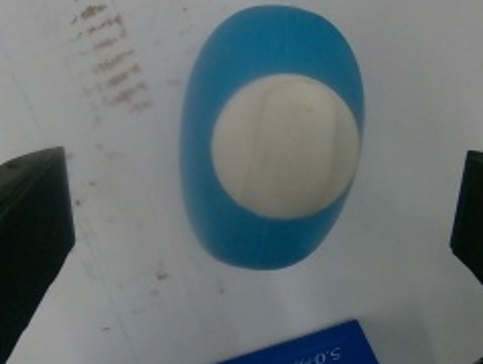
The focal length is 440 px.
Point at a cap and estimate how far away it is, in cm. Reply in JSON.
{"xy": [285, 147], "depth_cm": 9.2}
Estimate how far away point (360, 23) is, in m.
0.28
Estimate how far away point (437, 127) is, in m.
0.29
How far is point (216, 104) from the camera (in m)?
0.11
